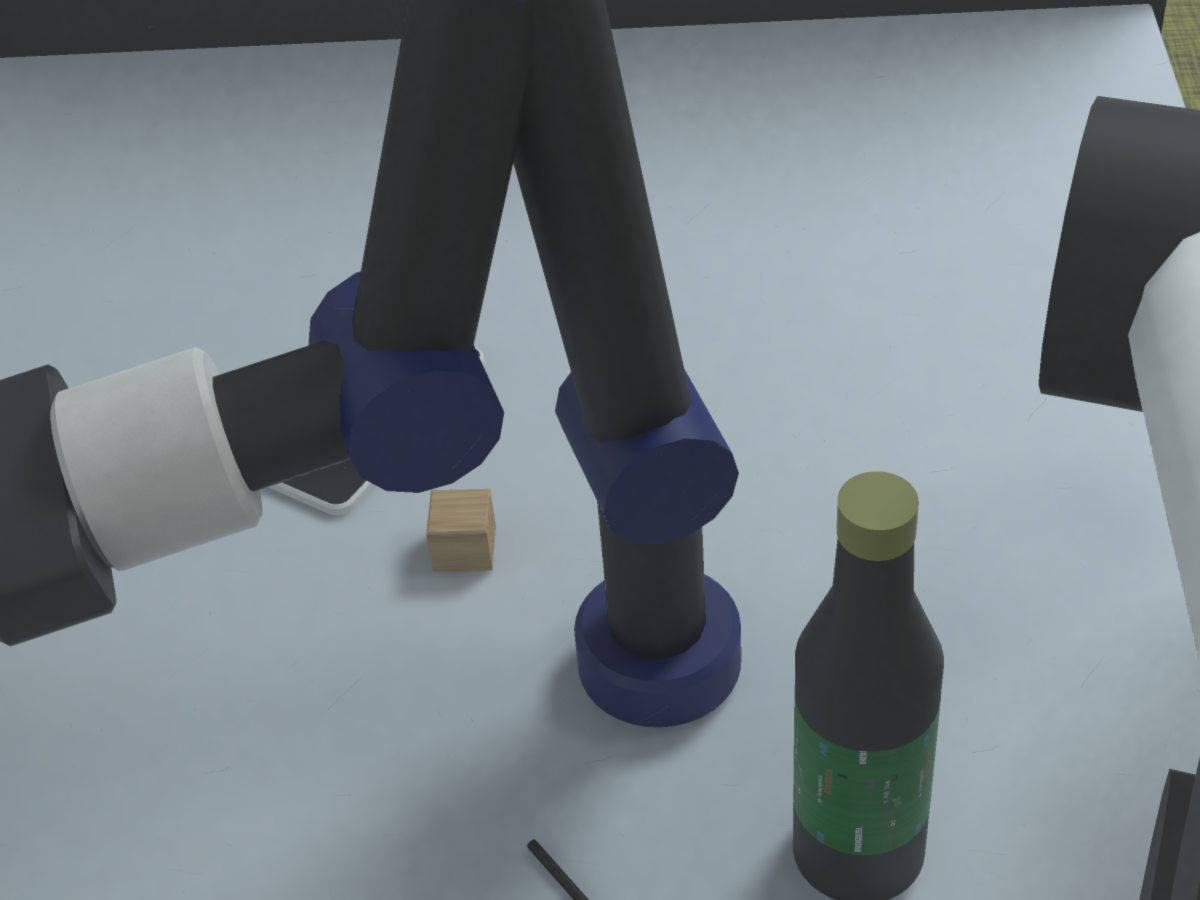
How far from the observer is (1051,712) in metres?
0.936

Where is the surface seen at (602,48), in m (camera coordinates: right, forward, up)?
(0.001, 0.689, 0.142)

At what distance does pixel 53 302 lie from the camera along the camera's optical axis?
47.18 inches

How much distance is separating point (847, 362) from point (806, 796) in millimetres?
349

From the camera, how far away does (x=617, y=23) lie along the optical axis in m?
1.367

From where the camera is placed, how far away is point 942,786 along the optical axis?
910 millimetres

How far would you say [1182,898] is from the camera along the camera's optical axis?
0.439 meters

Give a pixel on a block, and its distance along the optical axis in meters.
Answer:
(461,530), 1.001 meters

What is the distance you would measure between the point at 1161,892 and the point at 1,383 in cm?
47.0

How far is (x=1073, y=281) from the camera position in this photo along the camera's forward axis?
0.654 meters

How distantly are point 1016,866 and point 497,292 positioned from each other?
482 mm

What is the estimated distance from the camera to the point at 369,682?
0.975 meters

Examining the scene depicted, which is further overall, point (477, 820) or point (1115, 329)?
point (477, 820)

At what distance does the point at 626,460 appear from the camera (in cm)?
81.6

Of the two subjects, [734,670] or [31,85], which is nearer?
[734,670]

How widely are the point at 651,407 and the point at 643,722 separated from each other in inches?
7.68

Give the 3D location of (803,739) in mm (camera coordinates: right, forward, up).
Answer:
(84, 810, -120)

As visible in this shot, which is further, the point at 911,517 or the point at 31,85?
the point at 31,85
